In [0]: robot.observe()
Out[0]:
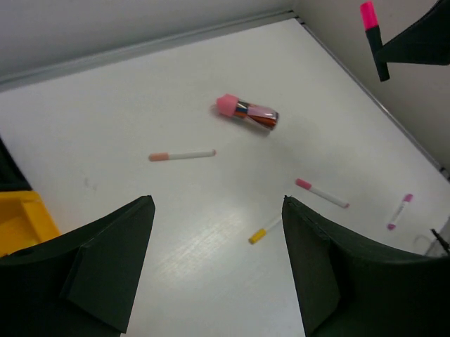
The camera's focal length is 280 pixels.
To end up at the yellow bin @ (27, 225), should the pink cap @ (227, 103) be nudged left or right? Left
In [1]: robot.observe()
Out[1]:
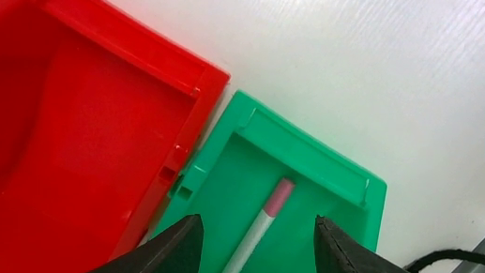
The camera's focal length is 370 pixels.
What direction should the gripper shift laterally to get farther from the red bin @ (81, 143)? Right
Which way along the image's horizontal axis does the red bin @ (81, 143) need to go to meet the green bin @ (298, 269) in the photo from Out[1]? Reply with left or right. Right
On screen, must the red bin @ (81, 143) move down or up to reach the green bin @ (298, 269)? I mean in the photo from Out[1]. Down
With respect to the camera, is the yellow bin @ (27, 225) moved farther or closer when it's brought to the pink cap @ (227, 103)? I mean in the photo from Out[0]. Farther
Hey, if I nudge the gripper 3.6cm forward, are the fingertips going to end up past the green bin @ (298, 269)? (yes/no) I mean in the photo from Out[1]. No
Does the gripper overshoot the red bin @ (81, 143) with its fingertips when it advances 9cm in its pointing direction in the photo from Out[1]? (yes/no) No
